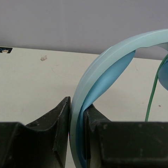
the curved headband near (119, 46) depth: 11.6 cm
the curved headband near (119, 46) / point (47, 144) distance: 9.3 cm
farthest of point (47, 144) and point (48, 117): Point (48, 117)
